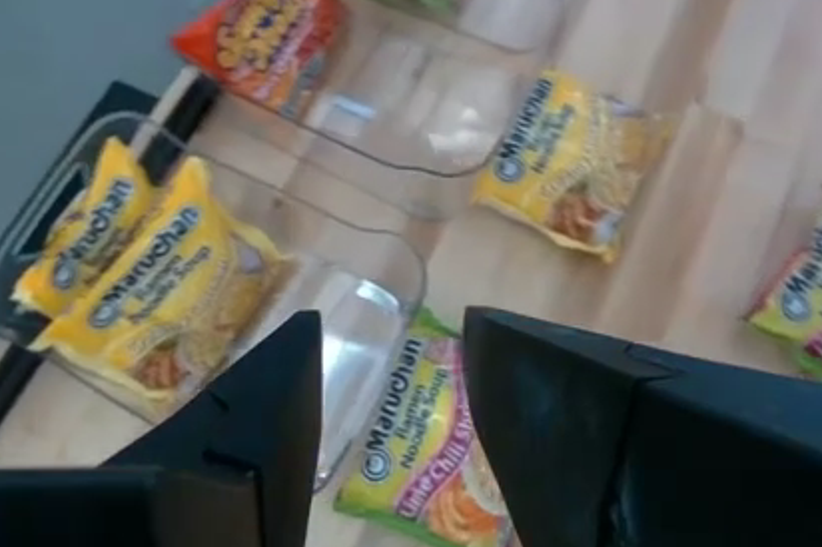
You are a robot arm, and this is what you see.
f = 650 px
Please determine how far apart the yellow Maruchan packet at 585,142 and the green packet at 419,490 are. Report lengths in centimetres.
roughly 27.3 cm
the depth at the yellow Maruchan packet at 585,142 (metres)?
roughly 0.477 m
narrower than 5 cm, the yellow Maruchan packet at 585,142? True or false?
false
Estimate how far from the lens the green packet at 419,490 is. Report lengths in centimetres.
roughly 40.8 cm
